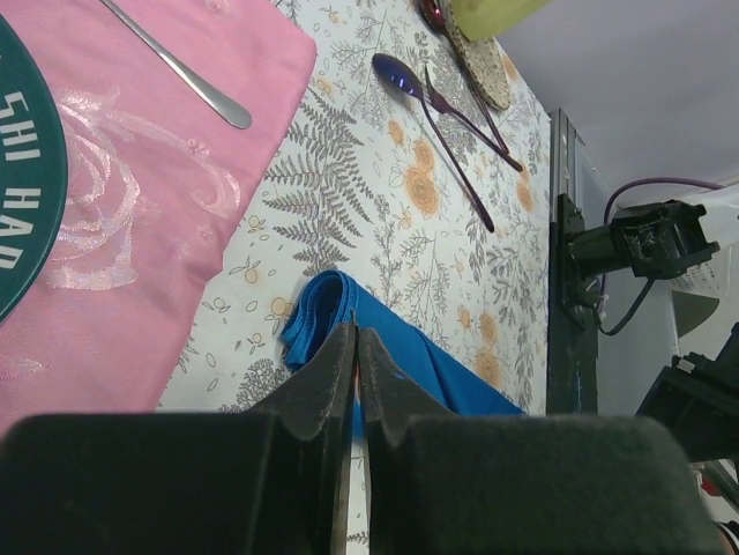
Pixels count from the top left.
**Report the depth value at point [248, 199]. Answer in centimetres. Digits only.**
26.0

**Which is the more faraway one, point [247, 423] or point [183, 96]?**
point [183, 96]

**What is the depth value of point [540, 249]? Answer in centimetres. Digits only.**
55.7

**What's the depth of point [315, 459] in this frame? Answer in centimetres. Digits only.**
5.4

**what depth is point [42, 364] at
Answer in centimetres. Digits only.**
17.3

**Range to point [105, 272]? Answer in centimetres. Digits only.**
19.4

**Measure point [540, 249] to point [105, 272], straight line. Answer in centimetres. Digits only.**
49.3

